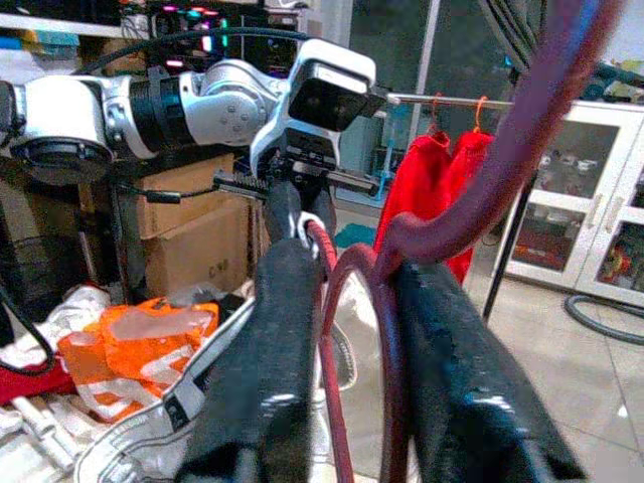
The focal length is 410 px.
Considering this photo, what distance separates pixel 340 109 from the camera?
25.7cm

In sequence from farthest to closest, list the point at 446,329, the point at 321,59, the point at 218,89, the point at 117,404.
the point at 117,404 > the point at 218,89 > the point at 321,59 > the point at 446,329

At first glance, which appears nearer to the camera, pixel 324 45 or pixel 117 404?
pixel 324 45

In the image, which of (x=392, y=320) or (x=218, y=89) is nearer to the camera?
(x=392, y=320)

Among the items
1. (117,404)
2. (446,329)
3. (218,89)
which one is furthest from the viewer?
(117,404)

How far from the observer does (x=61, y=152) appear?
1.008 ft

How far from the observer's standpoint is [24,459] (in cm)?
94.5

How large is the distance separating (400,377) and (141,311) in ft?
3.604

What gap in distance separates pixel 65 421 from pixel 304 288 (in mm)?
1189

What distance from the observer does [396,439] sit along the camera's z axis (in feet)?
0.246

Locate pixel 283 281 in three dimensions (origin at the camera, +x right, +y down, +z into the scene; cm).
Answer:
(-0.7, 0.9, 7.7)

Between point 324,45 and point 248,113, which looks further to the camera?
point 248,113

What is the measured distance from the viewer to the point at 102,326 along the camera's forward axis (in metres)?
0.995

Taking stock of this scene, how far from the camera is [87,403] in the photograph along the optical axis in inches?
38.73

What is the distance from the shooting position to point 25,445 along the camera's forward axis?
958 mm

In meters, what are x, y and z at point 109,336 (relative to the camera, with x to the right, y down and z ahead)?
(-0.514, 0.243, 0.977)

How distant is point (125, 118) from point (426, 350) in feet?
1.121

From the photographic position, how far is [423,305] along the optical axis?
6.9 centimetres

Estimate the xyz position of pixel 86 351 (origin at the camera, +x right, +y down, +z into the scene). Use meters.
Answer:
(-0.563, 0.277, 0.965)

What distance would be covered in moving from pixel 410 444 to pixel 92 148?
0.334 m

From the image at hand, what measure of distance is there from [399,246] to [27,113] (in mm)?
339

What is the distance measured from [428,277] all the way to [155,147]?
338 millimetres

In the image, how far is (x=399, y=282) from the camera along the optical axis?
0.256ft
